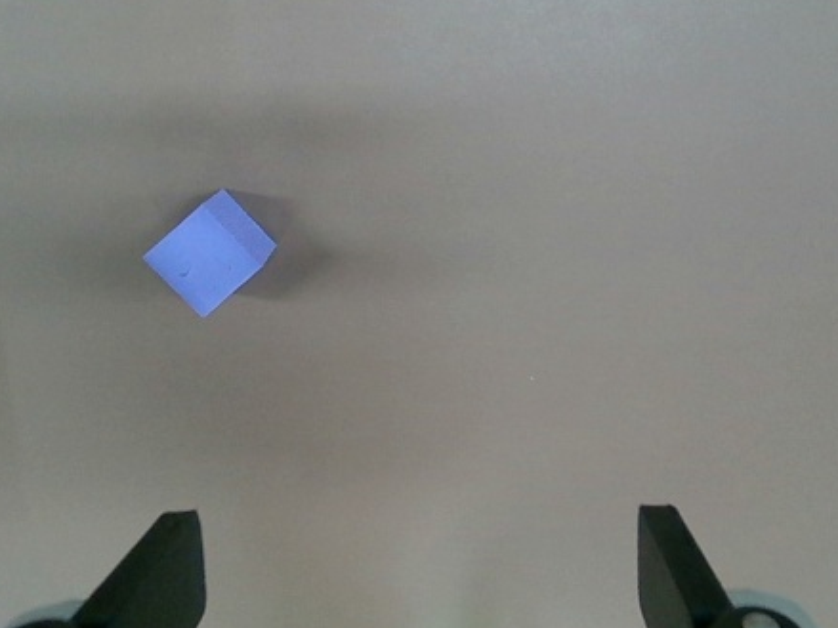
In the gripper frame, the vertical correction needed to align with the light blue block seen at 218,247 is 2.1cm up.
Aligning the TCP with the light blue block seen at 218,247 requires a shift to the left.
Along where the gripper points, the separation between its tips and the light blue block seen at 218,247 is 36.0cm.
